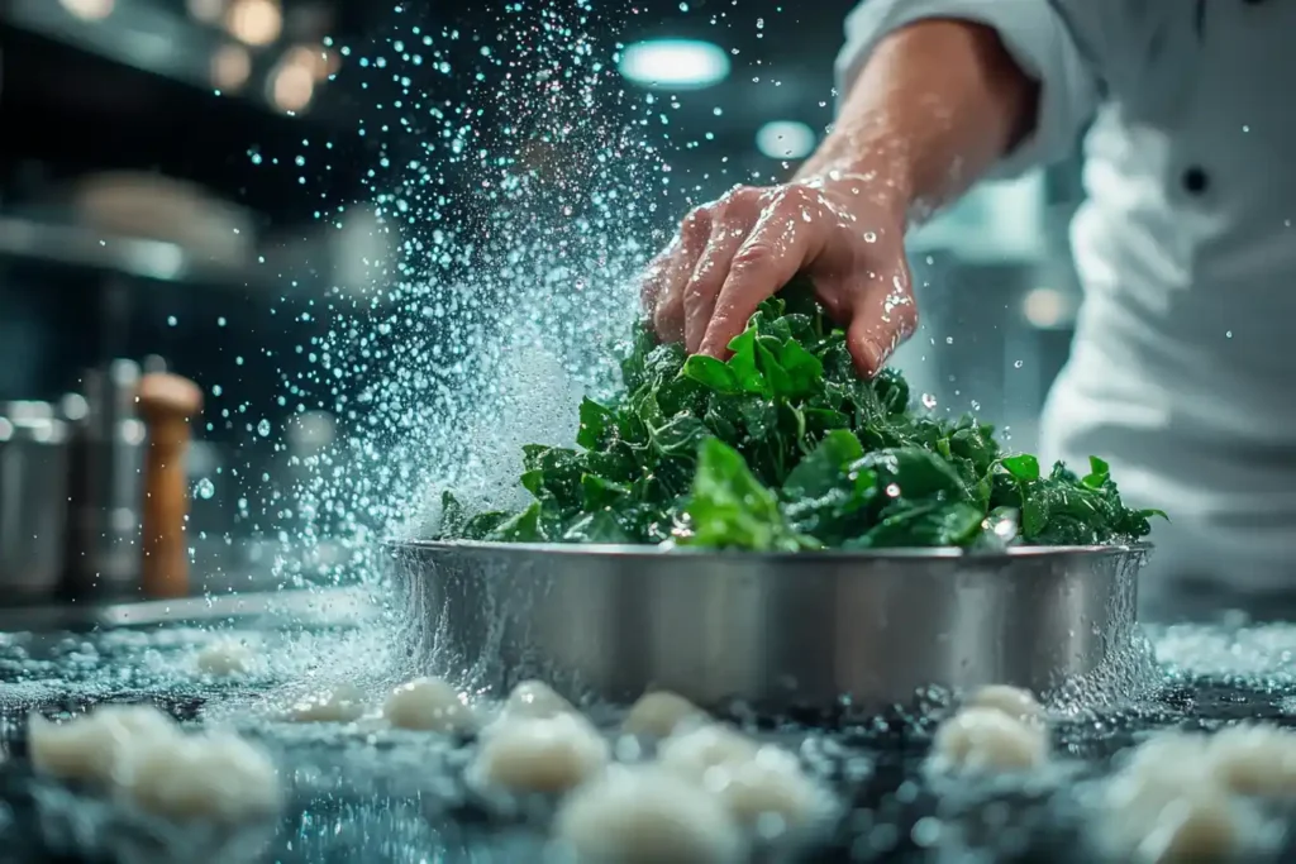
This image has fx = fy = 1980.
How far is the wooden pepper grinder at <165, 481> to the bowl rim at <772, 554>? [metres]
Around 0.92 metres, point to point.
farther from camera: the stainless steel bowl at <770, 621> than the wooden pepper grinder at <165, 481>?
No
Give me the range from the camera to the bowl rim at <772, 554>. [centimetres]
I'd estimate 79 centimetres.
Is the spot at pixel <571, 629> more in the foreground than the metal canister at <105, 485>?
Yes
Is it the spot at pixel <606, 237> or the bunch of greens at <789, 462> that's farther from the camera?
It's the spot at pixel <606, 237>.
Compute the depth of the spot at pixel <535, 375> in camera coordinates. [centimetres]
Somewhere near 113 centimetres.
